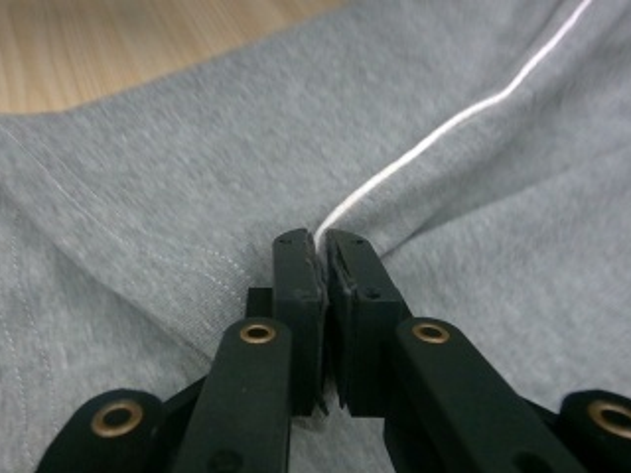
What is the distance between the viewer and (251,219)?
112 mm

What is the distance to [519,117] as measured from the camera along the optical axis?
15.4cm

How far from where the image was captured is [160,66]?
163 mm

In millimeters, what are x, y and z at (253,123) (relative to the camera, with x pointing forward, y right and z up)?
(144, -21, 39)

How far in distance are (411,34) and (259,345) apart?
0.146 m

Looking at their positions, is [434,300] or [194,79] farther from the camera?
[194,79]

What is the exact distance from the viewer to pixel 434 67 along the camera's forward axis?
0.162m

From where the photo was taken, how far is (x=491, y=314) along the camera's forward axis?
4.46 inches

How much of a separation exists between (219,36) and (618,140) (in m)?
0.155

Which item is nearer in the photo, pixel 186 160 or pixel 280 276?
pixel 280 276

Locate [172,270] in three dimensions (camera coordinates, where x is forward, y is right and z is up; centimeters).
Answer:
(9.8, -3.4, -0.8)

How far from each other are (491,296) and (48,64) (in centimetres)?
17.5

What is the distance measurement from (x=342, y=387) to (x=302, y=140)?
0.270 feet

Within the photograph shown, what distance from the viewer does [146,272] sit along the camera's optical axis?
0.097 metres

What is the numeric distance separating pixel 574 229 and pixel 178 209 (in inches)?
4.51

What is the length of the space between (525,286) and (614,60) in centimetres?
11.6

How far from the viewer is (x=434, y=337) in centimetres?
7.2

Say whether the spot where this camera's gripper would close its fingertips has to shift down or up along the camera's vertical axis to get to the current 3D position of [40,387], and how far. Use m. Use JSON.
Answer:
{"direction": "down", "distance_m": 0.023}

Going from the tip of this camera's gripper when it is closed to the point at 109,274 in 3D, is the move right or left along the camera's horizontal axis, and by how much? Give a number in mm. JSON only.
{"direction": "left", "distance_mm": 47}

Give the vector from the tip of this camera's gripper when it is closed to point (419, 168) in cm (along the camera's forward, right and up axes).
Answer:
(1.7, 3.1, 2.9)

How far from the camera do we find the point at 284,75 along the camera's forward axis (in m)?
0.160

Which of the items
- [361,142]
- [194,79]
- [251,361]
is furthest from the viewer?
[194,79]

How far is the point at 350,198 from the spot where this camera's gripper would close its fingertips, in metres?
0.024

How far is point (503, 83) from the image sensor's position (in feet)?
0.523

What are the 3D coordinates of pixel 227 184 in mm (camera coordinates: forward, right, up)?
(122, -26, 15)

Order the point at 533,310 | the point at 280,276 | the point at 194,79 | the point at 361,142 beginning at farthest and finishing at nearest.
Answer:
the point at 194,79 → the point at 361,142 → the point at 533,310 → the point at 280,276

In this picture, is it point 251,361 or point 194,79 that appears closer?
point 251,361
